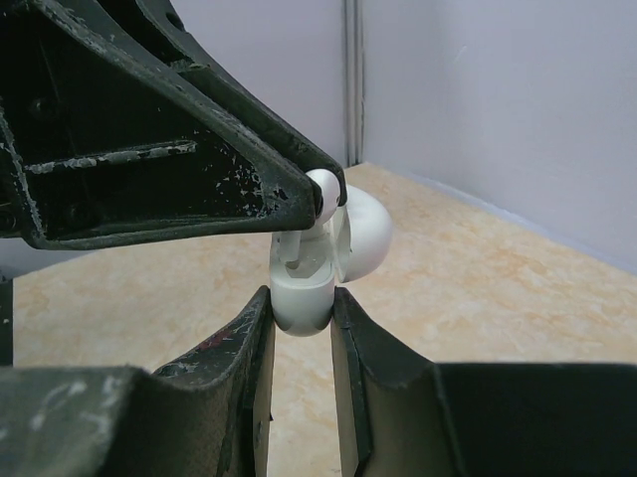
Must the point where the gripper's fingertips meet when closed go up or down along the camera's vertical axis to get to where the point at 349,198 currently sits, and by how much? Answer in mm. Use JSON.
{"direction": "up", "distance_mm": 34}

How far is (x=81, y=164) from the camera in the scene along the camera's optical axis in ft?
0.352

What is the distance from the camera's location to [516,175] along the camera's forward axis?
0.629 m

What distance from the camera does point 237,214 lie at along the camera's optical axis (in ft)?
0.343

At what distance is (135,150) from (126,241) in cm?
2.7

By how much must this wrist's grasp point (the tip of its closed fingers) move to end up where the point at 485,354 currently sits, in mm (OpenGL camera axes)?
(183, -101, -268)

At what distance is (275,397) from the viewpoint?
388 millimetres

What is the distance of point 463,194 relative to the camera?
0.726 m

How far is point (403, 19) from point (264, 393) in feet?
2.526

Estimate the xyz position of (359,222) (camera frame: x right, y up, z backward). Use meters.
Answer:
(0.012, 0.006, -0.118)

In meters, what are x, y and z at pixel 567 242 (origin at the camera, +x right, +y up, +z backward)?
(0.374, -0.002, -0.579)

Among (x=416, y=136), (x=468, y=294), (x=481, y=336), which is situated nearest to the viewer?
(x=481, y=336)

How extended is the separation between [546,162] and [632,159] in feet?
0.357

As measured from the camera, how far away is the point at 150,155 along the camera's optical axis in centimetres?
10.4

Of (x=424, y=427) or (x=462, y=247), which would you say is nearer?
(x=424, y=427)

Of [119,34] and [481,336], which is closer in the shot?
[119,34]

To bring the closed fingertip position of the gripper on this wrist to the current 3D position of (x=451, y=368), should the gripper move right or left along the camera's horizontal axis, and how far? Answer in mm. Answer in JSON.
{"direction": "right", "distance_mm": 16}

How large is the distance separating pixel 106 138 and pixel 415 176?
75.8 cm

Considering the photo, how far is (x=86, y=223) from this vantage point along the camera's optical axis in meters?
0.116

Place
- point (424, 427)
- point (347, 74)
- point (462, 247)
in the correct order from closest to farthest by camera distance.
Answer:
point (424, 427) → point (462, 247) → point (347, 74)

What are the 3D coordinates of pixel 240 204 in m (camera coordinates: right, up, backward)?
(-0.021, 0.010, -0.103)

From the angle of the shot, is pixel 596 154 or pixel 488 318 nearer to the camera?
pixel 488 318

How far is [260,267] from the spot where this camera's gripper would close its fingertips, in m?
0.434

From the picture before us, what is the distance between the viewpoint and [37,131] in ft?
0.340

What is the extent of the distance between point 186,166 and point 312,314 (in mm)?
56

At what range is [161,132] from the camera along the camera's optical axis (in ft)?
0.332

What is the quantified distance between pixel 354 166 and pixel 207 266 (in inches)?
17.44
